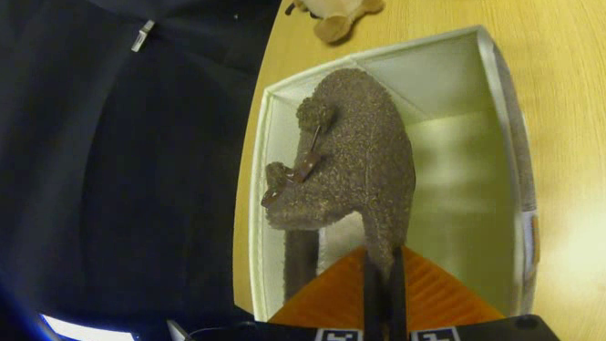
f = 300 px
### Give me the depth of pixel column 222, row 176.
approx. 35 in

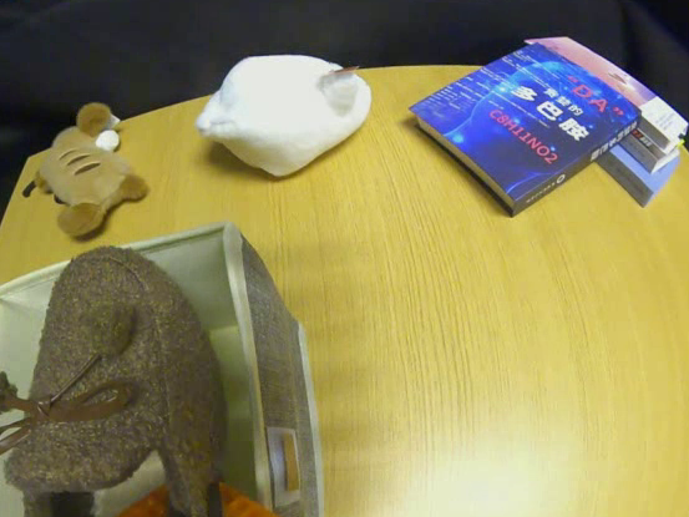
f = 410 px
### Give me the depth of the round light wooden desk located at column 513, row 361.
approx. 13 in

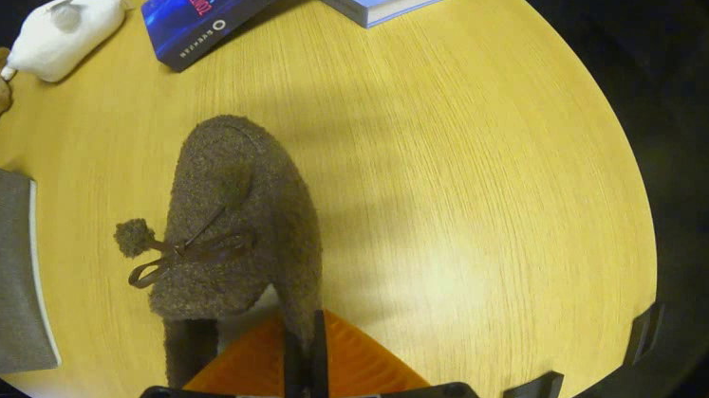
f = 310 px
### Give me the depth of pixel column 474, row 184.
approx. 9 in

